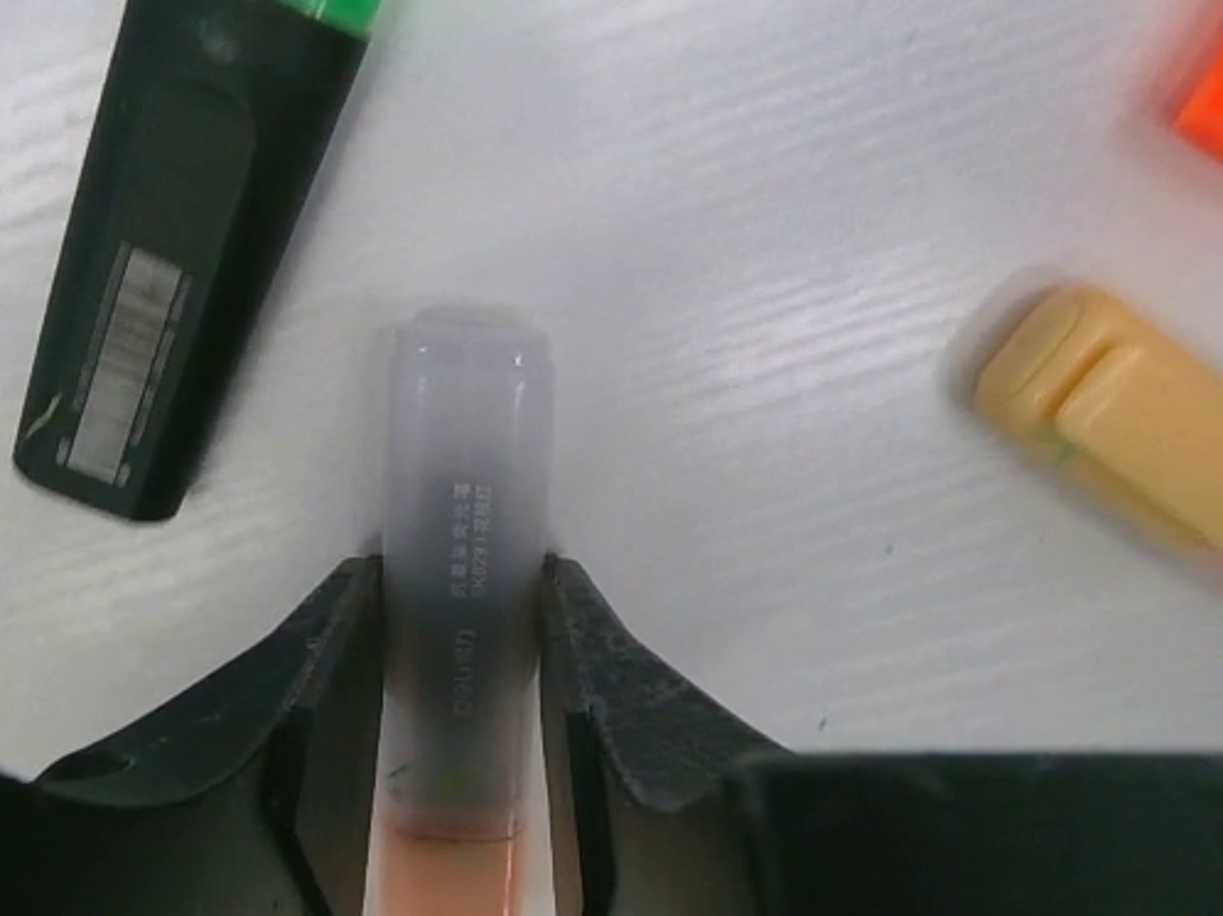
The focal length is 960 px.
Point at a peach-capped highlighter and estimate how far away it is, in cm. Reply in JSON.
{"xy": [1108, 401], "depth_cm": 12.7}
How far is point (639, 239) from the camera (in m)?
0.13
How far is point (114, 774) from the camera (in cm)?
6.9
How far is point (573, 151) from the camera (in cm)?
12.8
